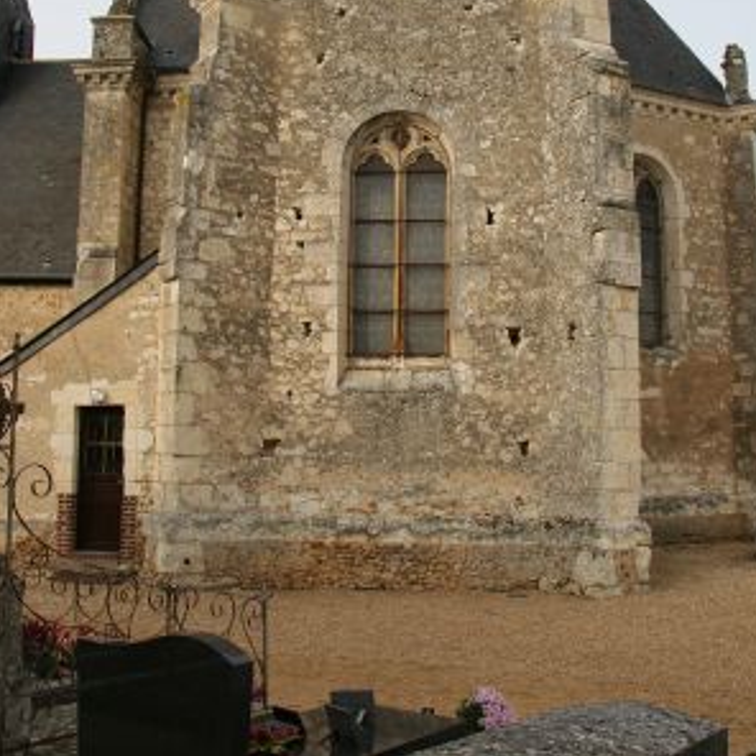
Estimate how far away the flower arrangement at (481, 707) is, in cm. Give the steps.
Endpoints: (455, 710), (512, 710)
True size ≈ 30.7 cm
Size in pixels = 512 − 455 = 57 px
Focal length ≈ 1080 px
Distance from the camera = focal length × true size ÷ size in pixels = 1080 × 30.7 ÷ 57 = 581.7 cm
